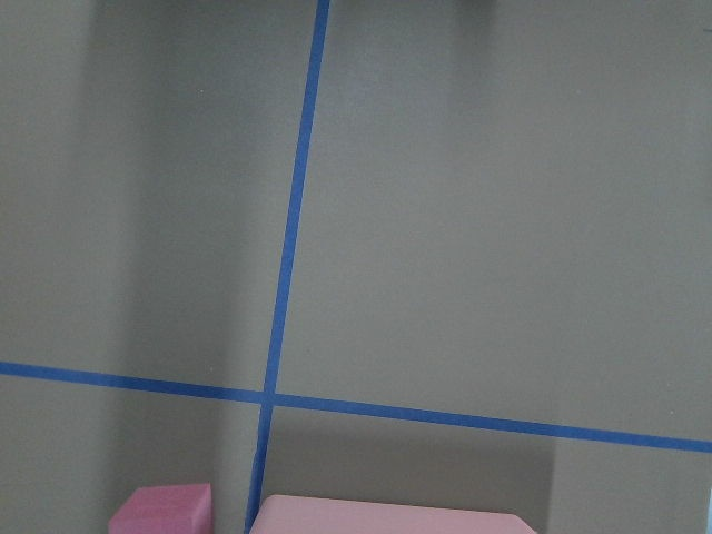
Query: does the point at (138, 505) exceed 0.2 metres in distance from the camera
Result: Yes
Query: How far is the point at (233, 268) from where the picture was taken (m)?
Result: About 0.431 metres
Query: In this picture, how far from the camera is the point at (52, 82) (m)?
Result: About 0.422 metres
